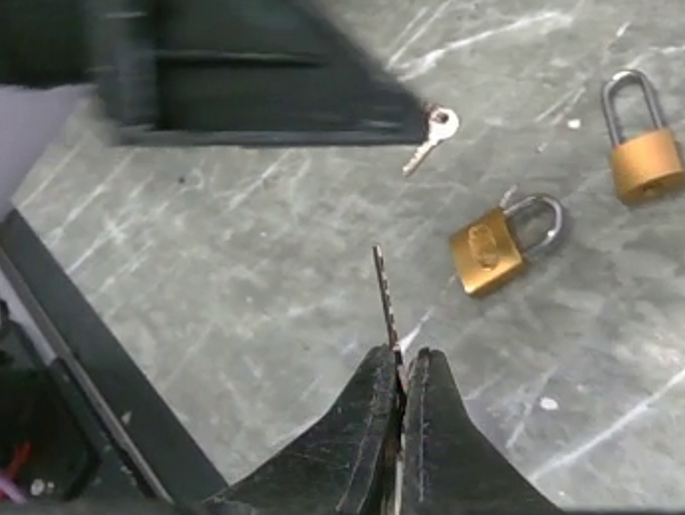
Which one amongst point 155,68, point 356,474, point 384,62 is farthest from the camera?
point 384,62

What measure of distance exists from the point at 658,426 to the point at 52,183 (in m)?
0.590

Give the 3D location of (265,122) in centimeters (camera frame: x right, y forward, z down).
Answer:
(-2.2, 22.7, -3.8)

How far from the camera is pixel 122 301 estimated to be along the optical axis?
1.870 feet

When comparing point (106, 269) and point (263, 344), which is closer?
point (263, 344)

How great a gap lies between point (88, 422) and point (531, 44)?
0.364 metres

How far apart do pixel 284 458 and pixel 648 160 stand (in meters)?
0.281

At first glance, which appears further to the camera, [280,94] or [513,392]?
[513,392]

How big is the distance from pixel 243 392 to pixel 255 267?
0.081 metres

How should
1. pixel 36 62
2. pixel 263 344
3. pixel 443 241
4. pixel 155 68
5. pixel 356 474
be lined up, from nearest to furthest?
1. pixel 356 474
2. pixel 155 68
3. pixel 36 62
4. pixel 443 241
5. pixel 263 344

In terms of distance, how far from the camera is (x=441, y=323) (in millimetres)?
379

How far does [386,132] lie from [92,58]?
103 mm

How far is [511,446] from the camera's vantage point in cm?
32.7

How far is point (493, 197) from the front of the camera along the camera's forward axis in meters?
0.392

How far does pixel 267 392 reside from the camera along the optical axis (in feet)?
1.433

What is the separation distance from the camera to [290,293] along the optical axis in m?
0.459

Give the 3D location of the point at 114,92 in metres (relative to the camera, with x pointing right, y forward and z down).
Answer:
(-0.060, 0.217, -0.044)

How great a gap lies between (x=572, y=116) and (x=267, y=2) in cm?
20.9

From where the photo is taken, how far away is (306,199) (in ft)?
1.598

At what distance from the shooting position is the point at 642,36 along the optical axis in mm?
375

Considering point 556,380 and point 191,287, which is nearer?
point 556,380

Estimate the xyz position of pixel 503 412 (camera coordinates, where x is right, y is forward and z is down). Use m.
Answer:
(0.071, 0.336, 0.068)

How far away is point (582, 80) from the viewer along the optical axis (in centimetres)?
38.8
